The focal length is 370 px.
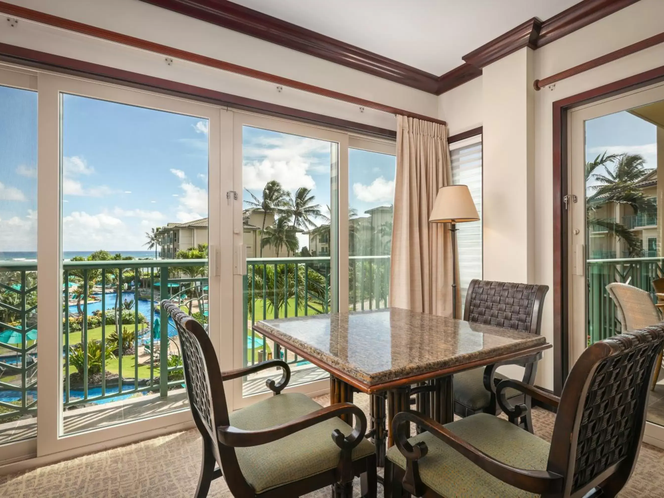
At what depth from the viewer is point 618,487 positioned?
112cm

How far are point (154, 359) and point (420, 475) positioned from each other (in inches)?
83.7

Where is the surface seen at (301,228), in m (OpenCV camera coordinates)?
(-0.25, -0.16, 2.95)

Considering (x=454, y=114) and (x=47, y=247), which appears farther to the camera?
(x=454, y=114)

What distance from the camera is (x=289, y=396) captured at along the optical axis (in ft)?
5.40

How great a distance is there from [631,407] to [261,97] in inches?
101

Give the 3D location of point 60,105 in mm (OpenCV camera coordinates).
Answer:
(-1530, -808, 2030)

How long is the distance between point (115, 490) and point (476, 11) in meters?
3.53

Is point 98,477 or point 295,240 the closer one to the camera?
point 98,477

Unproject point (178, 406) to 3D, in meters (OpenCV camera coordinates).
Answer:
(-1.05, 1.08, 2.50)

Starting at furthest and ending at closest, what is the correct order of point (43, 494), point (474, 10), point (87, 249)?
point (474, 10)
point (87, 249)
point (43, 494)

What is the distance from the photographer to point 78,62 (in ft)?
6.57

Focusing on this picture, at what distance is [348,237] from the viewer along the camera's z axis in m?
3.14

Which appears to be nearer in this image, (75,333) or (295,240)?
(75,333)

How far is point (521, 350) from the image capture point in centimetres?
141

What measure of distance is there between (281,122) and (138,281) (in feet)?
5.03

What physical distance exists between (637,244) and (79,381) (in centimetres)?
365

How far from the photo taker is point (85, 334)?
7.67ft

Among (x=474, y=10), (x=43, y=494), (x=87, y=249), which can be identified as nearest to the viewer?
(x=43, y=494)

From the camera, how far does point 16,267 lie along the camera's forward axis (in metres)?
1.97

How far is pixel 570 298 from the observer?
273 centimetres

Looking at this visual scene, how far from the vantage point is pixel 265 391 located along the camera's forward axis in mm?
2734

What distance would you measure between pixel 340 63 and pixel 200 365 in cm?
267
